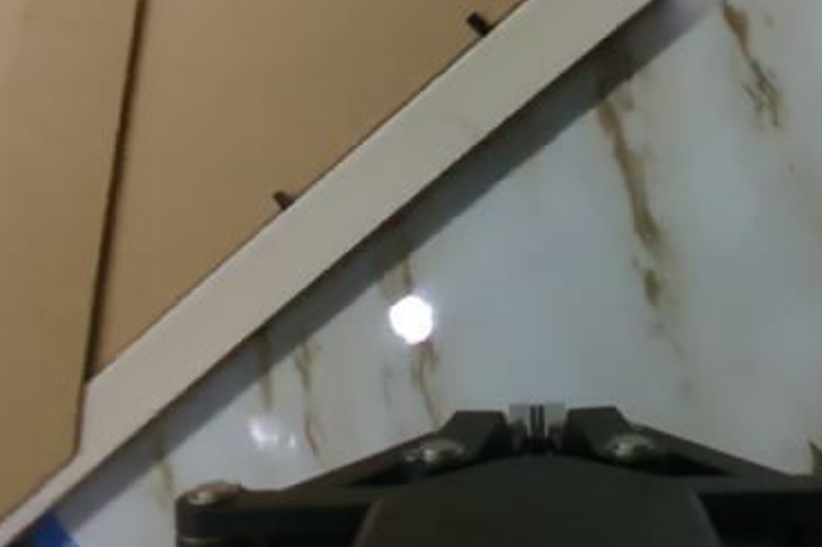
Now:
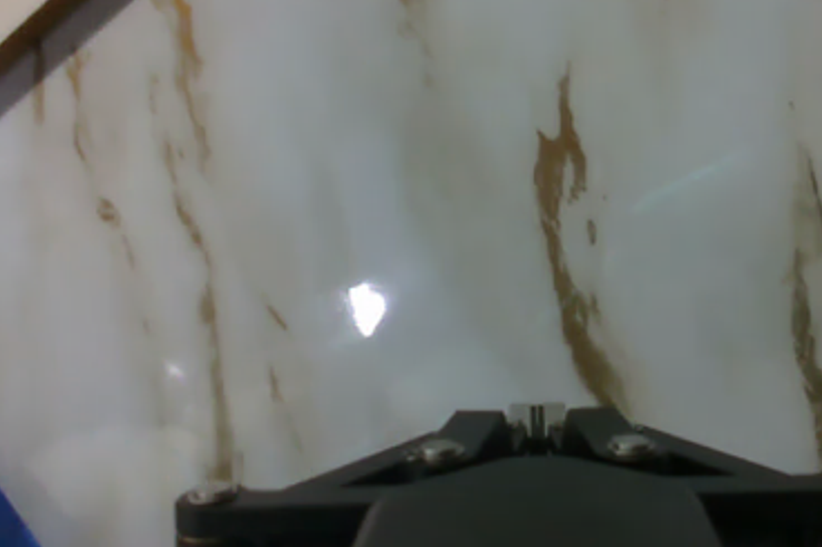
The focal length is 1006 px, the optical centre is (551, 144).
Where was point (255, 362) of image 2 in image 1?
out of view
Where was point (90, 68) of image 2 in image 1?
[322, 362]
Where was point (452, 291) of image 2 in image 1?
out of view
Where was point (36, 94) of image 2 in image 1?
[267, 387]
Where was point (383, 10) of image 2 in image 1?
[633, 311]
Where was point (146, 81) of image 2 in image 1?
[382, 377]
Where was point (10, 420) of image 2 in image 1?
out of view
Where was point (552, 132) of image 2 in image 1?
out of view
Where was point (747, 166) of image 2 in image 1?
out of view
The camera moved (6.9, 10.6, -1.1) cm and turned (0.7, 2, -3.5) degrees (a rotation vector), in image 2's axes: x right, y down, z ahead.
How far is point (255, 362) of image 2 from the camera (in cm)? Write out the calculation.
In image 1: out of view, so can't triangulate
Depth by eye ~ 36.2 cm
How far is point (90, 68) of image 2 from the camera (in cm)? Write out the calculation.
In image 1: (322, 362)
Lens distortion: small
Without the rotation = (322, 362) rotated by (-0.7, -2, 3.5) degrees = (271, 361)
Parallax in y = 361 - 68 = 293 px
Pixels from centre = 361 - 144 = 217 px
Depth = (focal length * move down - pixels from centre * move ahead) / parallax = (1006 * 10.6 - 217 * (-1.1)) / 293 = (10663.6 - (-238.7)) / 293 = 10902.3 / 293 = 37.2 cm
